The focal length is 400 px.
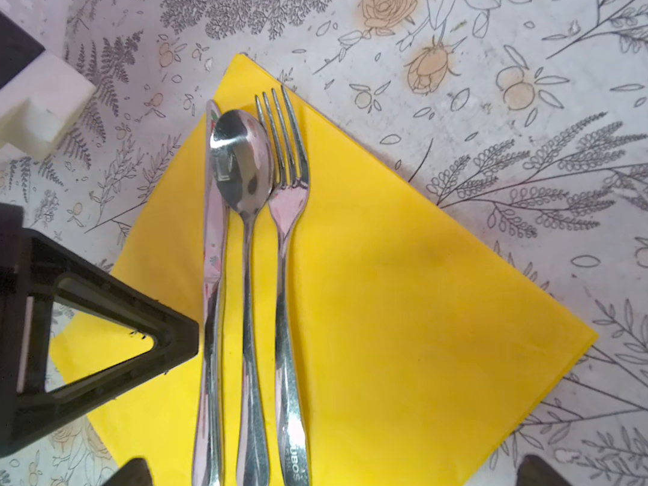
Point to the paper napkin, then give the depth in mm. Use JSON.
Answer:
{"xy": [421, 338], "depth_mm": 152}

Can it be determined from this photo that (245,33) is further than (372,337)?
Yes

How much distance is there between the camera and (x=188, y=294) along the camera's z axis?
21.1cm

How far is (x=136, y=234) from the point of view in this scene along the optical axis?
0.235m

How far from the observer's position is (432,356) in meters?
0.149

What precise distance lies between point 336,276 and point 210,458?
0.100 m

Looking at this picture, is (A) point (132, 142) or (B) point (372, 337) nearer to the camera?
(B) point (372, 337)

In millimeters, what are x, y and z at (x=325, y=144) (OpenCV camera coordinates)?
(1, -42, 185)

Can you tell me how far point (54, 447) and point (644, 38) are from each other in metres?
0.344

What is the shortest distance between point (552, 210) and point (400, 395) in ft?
0.273

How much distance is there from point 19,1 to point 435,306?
308mm

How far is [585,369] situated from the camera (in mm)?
128

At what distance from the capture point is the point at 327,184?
18.2 cm

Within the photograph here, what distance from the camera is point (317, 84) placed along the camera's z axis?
195 millimetres

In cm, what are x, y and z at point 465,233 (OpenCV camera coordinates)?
(5.3, -0.3, 15.0)

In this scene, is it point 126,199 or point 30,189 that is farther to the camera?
point 30,189

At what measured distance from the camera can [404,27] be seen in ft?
0.582

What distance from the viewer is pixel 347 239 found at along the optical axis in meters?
0.172
